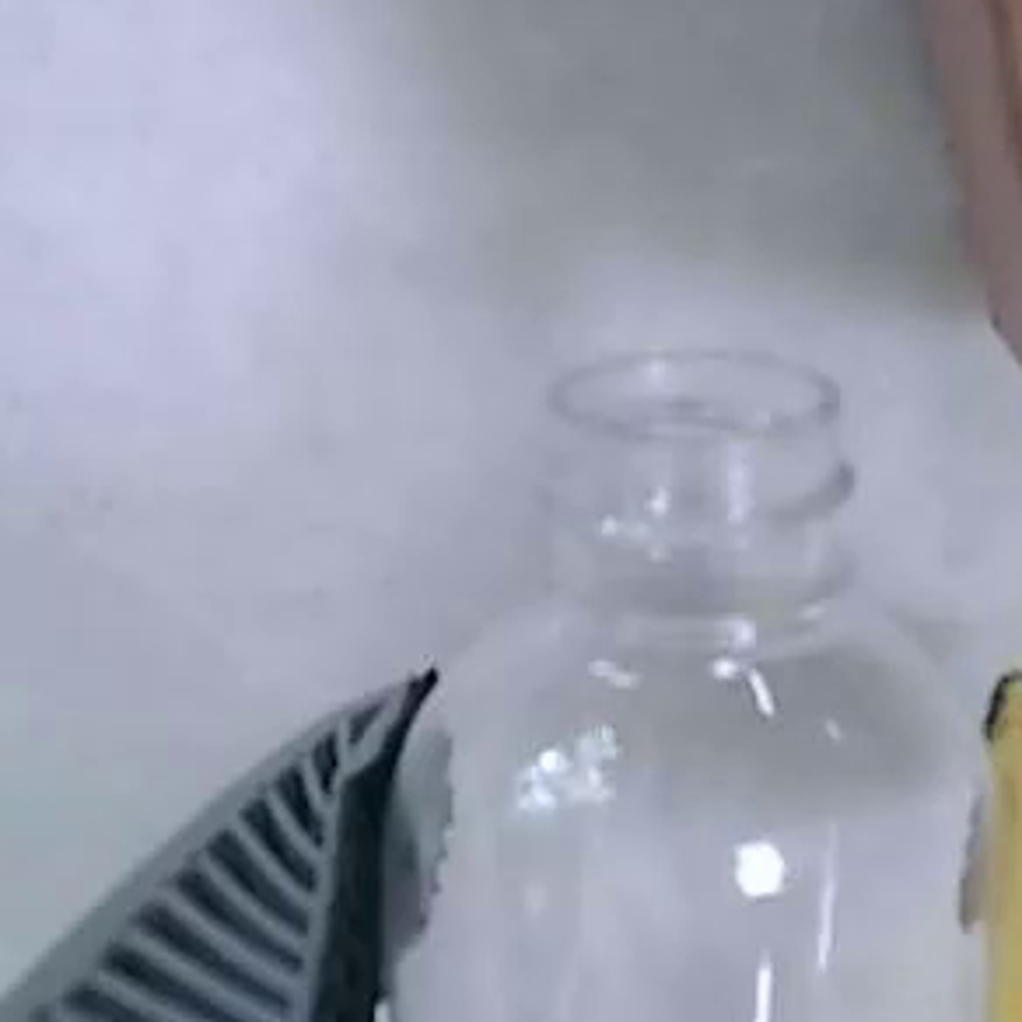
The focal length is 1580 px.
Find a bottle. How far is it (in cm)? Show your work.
Location: (691, 967)
Edges: (393, 840), (981, 840)
Size in the image = 981 − 393 = 588 px
True size ≈ 4.9 cm
Depth = focal length × true size ÷ size in the image = 1580 × 4.9 ÷ 588 = 13.2 cm
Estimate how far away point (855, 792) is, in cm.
12.7
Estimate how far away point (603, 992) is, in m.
0.13
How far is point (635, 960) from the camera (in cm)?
12.5
